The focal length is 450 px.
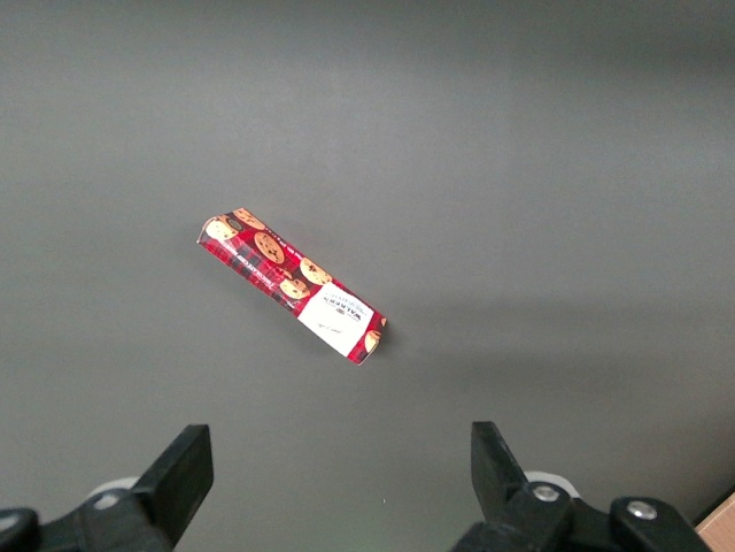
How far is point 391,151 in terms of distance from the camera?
54.1cm

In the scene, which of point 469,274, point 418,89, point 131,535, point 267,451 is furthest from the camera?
point 267,451

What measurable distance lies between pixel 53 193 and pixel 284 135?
299mm

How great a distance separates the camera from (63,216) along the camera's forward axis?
55.6 cm

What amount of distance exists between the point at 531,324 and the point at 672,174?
0.829 feet

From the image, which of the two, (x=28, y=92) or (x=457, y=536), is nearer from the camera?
(x=28, y=92)

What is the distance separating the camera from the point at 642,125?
1.756 ft

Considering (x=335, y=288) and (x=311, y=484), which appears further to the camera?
(x=311, y=484)

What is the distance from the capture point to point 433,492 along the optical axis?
64.7cm

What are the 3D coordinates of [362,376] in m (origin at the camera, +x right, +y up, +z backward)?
(-0.011, -0.128, -0.604)

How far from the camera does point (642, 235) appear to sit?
1.846 feet

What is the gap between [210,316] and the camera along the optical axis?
0.58m

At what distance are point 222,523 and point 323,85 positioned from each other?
0.63m

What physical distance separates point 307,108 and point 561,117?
0.998 ft

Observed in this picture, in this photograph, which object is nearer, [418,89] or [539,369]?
[418,89]

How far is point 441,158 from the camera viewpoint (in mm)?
542

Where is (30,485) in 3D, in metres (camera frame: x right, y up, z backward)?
(-0.491, -0.294, -0.640)

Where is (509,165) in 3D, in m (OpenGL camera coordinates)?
(0.170, 0.143, -0.544)

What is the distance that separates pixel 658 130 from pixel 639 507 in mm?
582

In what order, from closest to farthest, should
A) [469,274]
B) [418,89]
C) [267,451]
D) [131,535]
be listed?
1. [131,535]
2. [418,89]
3. [469,274]
4. [267,451]

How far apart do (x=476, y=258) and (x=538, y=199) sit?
0.10 metres

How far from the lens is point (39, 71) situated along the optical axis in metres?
0.52

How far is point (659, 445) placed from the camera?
2.055 feet
